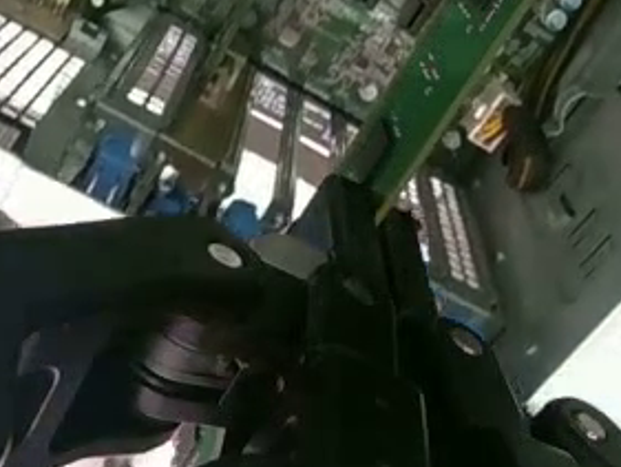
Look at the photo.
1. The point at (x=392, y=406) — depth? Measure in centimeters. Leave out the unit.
9.7
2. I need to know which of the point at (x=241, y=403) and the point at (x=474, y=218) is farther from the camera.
point at (x=474, y=218)
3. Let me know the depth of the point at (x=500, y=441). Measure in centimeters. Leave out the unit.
10.2
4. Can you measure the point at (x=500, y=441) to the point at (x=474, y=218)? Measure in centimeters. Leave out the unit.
26.0
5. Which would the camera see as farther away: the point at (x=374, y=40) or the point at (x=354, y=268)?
point at (x=374, y=40)
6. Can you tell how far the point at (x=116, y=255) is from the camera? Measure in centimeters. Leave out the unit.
10.6
